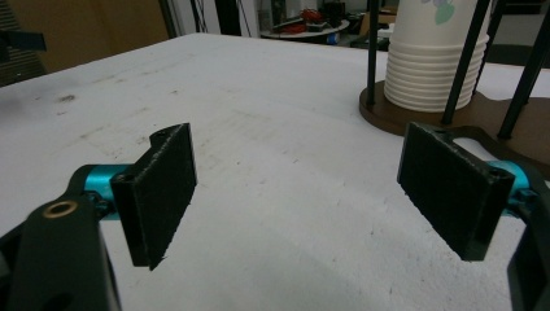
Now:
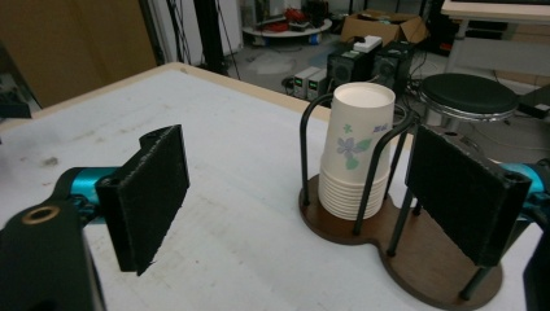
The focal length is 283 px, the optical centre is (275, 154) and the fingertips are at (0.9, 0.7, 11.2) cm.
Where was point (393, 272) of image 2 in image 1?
[514, 155]
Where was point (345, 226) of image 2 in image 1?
[429, 117]
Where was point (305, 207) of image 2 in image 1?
[370, 106]
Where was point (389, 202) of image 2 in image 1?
[480, 97]
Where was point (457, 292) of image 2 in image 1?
out of view
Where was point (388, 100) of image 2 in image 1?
out of view
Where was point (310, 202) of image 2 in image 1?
[376, 102]
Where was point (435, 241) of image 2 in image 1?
out of view
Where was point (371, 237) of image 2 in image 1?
[467, 125]
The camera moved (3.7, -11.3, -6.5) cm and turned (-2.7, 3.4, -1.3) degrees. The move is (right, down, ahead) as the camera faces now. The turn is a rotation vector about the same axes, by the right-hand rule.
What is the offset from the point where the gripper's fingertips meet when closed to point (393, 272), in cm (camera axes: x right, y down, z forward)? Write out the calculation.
Same point in image 1: (514, 155)
Lens distortion: small
Without the rotation = (514, 155) rotated by (2.7, -3.4, 1.3) degrees = (487, 147)
Shift in y = 147 - 272 = -125 px
Pixels from centre = 147 - 154 = -7 px
Depth = (focal length * move down - pixels from centre * move ahead) / shift = (283 * (-11.3) - (-7) * (-6.5)) / (-125) = (-3197.9 - 45.5) / (-125) = -3243.4 / (-125) = 25.9 cm
Right of the camera ≈ 11.0 cm
Down from the camera ≈ 10.9 cm
Offset = (right, down, depth) - fingertips = (11.0, 10.9, 25.9) - (0.9, 0.7, 11.2) = (10.1, 10.2, 14.7) cm
Would closing now pinch that exact spot? no
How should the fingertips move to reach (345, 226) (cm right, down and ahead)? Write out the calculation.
Same point in image 1: (429, 117)
Lens distortion: small
Without the rotation = (429, 117) rotated by (2.7, -3.4, 1.3) degrees = (410, 108)
Shift in y = 108 - 226 = -118 px
Pixels from centre = 108 - 154 = -46 px
Depth = (focal length * move down - pixels from centre * move ahead) / shift = (283 * (-11.3) - (-46) * (-6.5)) / (-118) = (-3197.9 - 299) / (-118) = -3496.9 / (-118) = 29.6 cm
Right of the camera = (x - centre x) * depth / focal length = (345 - 275) * 29.6 / 283 = 7.3 cm
Down from the camera = (y - centre y) * depth / focal length = (226 - 154) * 29.6 / 283 = 7.5 cm
Offset = (right, down, depth) - fingertips = (7.3, 7.5, 29.6) - (0.9, 0.7, 11.2) = (6.4, 6.8, 18.4) cm
Would closing now pinch that exact spot? no
